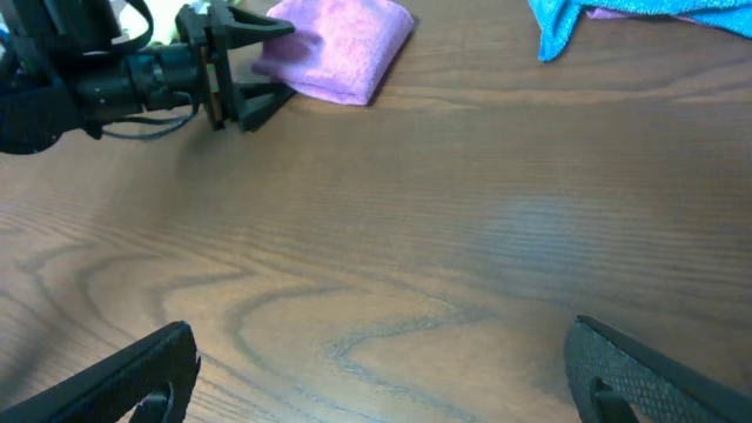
What lateral offset separates the cloth at <330, 59> from the gripper's fingertips? Give it in centimetres.
=> left: 4.5
How far forward, along the gripper's axis, is the cloth at <330, 59> from the tips of the jaws? Give it in centimetres.
=> 34.2
What is the up/down distance the TCP must travel in the tool frame to align with the cloth at <330, 59>? Give it in centimetres.
=> up: 5.0
